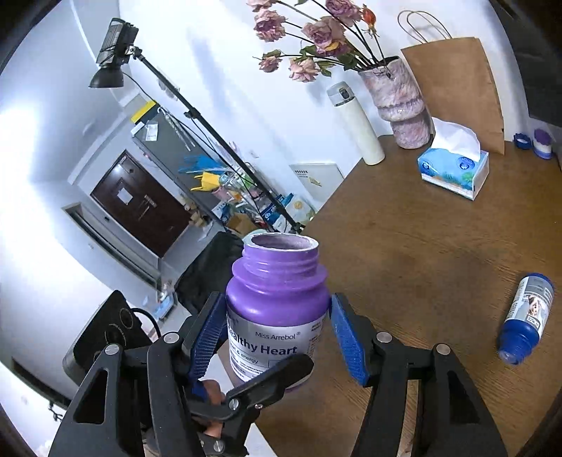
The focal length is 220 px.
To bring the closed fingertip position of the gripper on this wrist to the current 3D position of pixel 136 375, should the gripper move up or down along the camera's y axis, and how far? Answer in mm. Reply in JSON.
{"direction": "down", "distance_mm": 20}

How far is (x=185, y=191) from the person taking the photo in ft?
8.02

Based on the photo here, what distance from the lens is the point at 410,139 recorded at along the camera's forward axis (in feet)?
1.44

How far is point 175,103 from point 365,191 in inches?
85.44

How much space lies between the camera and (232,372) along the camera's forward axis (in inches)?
14.50

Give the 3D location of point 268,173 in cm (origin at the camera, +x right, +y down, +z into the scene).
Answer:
(-8.0, -53.3, 170.4)

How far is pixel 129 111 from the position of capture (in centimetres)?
214.7

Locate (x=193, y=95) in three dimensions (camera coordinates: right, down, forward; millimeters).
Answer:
(-661, -1118, 1320)

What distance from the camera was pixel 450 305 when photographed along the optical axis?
215 millimetres

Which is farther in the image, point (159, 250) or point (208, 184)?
point (159, 250)

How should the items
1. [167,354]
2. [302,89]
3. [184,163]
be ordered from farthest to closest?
[184,163]
[302,89]
[167,354]

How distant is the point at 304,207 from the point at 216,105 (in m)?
1.00

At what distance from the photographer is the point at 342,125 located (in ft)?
2.37

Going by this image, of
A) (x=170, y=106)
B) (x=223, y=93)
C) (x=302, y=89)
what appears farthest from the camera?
(x=170, y=106)

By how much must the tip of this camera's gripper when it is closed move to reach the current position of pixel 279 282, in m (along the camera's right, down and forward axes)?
(0.000, -0.015, -0.021)

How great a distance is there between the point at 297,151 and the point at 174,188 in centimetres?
340.9

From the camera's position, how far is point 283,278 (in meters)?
0.11

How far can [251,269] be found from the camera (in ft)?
0.37

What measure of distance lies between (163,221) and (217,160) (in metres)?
2.25

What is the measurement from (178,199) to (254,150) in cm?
295.1

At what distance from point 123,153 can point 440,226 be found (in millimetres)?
4462

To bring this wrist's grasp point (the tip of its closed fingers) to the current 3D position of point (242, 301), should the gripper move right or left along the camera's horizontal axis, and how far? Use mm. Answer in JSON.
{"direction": "left", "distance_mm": 20}

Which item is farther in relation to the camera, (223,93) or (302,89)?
(223,93)

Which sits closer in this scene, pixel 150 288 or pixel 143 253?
pixel 150 288

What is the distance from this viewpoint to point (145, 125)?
1.94m

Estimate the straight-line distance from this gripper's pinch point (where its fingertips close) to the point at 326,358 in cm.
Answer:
22.7

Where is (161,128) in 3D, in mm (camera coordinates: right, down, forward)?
(-1395, -1322, 2053)
